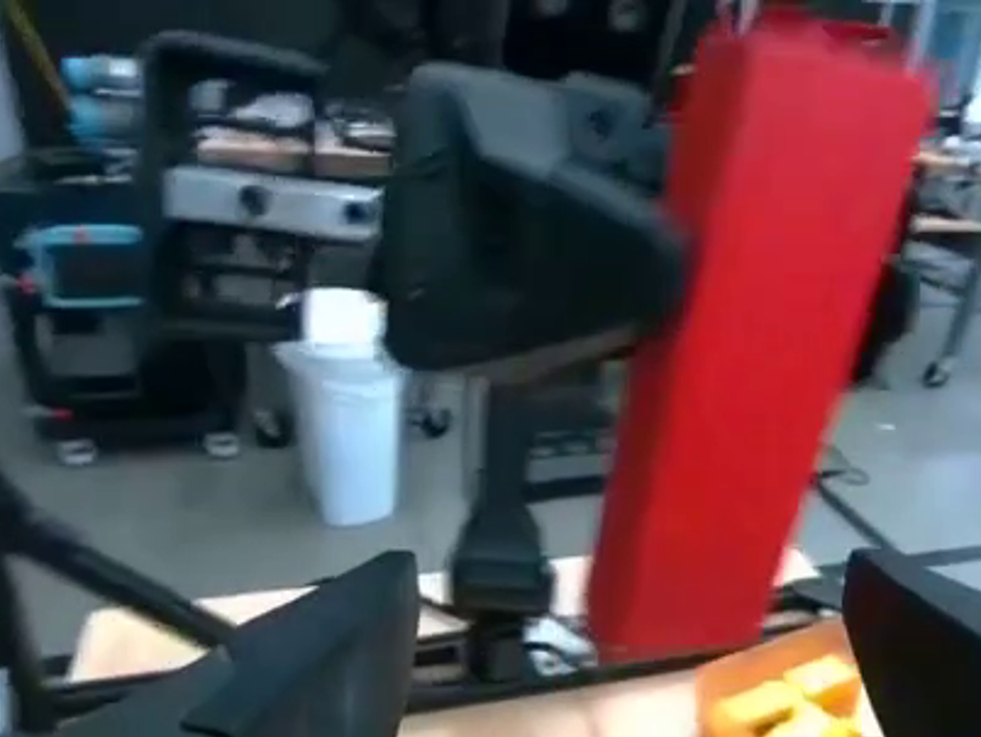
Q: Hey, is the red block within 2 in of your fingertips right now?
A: No
